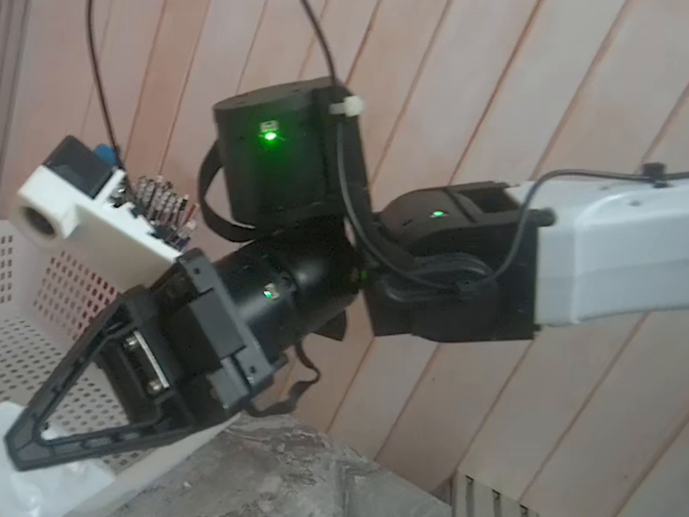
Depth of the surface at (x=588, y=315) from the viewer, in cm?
33.2 centimetres
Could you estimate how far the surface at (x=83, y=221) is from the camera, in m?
0.257 metres
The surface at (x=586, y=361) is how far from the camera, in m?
0.735 metres
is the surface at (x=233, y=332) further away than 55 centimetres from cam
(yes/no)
no
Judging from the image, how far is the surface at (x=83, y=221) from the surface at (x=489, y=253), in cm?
19.2 centimetres
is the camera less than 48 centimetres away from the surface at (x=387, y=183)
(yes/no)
no
